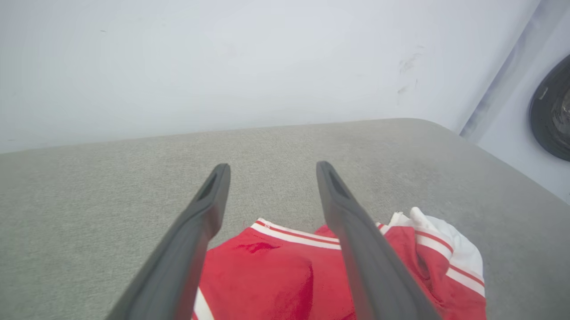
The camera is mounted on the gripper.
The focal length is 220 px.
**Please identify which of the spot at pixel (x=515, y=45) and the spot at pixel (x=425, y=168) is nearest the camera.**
the spot at pixel (x=425, y=168)

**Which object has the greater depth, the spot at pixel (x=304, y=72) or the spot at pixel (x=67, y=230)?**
the spot at pixel (x=304, y=72)

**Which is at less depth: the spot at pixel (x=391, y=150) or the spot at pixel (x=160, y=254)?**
the spot at pixel (x=160, y=254)

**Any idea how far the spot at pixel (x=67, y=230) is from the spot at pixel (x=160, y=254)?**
about 266 millimetres

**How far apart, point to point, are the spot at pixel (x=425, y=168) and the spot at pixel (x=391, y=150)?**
about 67 millimetres

